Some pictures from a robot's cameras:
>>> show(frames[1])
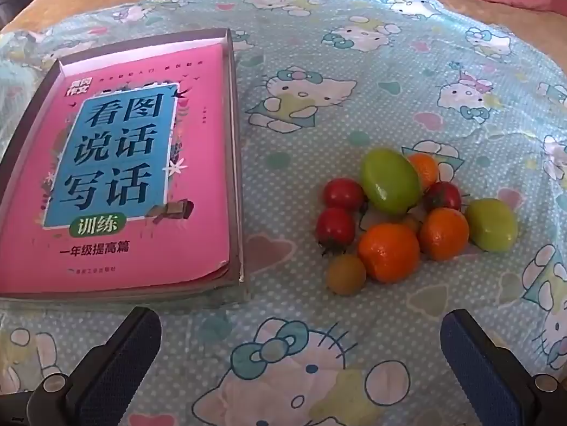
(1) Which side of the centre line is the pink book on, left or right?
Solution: Left
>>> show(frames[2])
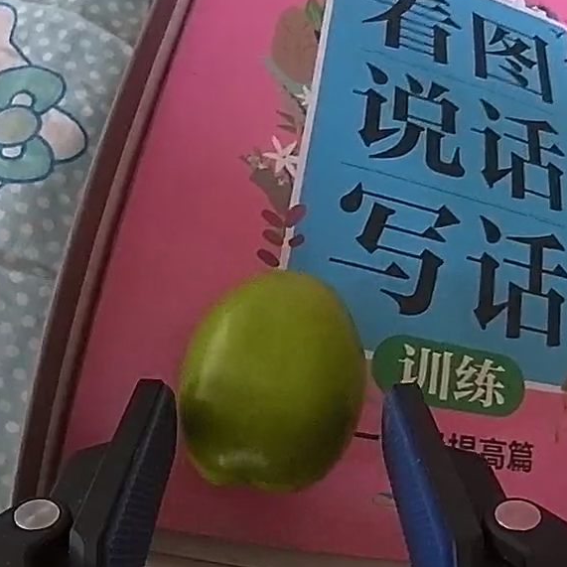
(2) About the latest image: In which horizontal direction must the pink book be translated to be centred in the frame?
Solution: Left
